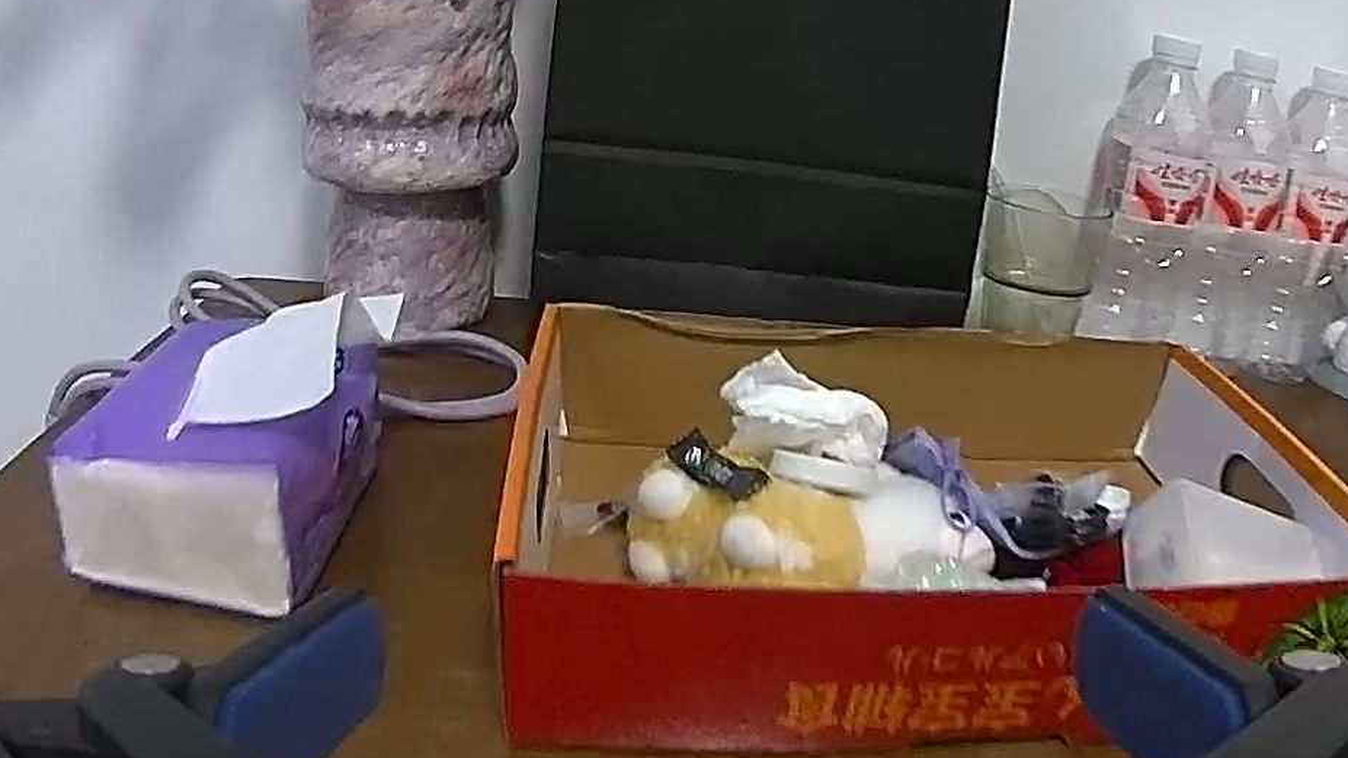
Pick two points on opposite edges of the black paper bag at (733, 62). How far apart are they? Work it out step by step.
Actual span ≈ 24.4 cm
Opposite edges: (554, 42), (996, 92)
Span in pixels = sqrt((996 - 554)^2 + (92 - 42)^2) = 445 px
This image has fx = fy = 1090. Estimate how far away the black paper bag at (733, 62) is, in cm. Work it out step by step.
Distance = focal length * actual span / span in pixels = 1090 * 24.4 / 445 = 59.8 cm
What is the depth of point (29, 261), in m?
0.73
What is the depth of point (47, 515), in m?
0.41
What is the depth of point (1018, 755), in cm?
33.7
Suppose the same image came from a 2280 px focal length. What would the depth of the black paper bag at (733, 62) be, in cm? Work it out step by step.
Distance = focal length * actual span / span in pixels = 2280 * 24.4 / 445 = 125.0 cm
